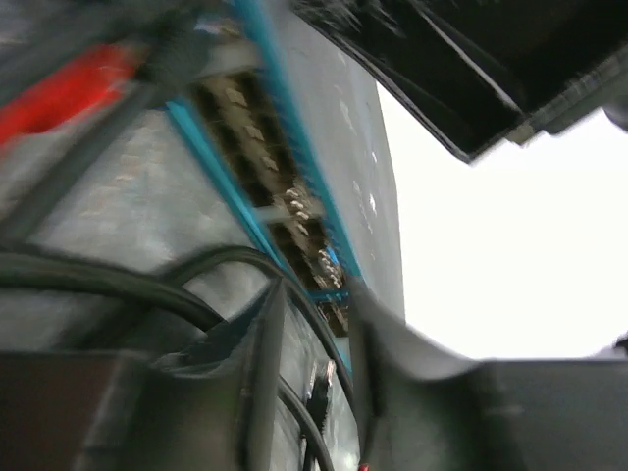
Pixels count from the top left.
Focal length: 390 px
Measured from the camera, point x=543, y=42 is 0.110 m away.
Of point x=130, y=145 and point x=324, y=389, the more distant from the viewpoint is point x=324, y=389.
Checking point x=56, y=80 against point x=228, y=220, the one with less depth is point x=56, y=80.
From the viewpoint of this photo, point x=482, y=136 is 0.133 m away.
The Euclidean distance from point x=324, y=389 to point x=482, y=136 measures 0.152 m.
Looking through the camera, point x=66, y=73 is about 0.068 m away.
